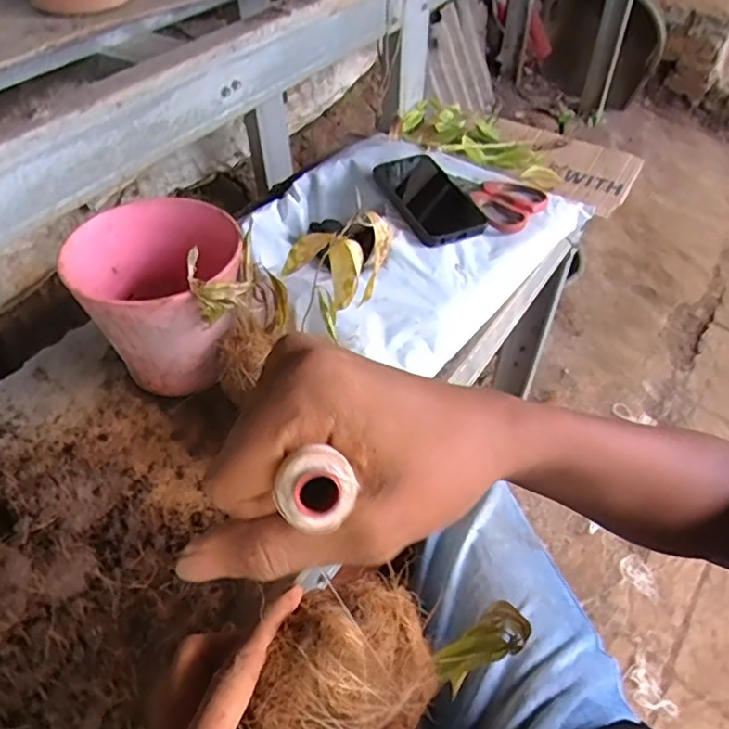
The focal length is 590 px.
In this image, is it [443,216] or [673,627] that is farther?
[673,627]

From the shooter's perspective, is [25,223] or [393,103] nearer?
[25,223]

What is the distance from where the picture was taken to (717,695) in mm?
995

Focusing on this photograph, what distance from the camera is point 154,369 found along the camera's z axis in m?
0.553

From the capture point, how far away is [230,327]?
21.40 inches

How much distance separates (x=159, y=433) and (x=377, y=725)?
1.258 ft

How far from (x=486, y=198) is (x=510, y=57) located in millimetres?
1668

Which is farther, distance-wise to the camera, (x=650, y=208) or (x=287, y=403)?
(x=650, y=208)

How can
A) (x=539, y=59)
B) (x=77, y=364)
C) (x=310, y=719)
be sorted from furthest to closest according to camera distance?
(x=539, y=59)
(x=77, y=364)
(x=310, y=719)

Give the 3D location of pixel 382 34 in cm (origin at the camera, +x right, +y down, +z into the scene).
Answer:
(2.5, -45.1, 80.1)

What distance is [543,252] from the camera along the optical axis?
2.444 feet

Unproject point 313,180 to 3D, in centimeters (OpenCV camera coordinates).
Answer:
(-6.9, -24.8, 78.9)

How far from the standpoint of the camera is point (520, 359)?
1181 mm

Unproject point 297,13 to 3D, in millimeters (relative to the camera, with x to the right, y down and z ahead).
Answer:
(-75, -391, 652)

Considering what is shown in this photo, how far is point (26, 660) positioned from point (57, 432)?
0.219 m

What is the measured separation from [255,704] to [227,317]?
35.2 centimetres

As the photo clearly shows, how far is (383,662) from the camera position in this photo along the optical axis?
0.817ft

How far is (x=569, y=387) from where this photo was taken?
1.347 meters

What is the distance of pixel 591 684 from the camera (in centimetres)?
47.6

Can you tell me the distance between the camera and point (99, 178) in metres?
0.523

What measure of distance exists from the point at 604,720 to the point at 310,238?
458mm

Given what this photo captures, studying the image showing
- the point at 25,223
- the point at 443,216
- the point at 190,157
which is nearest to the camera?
the point at 25,223

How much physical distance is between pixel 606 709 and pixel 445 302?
0.389 m
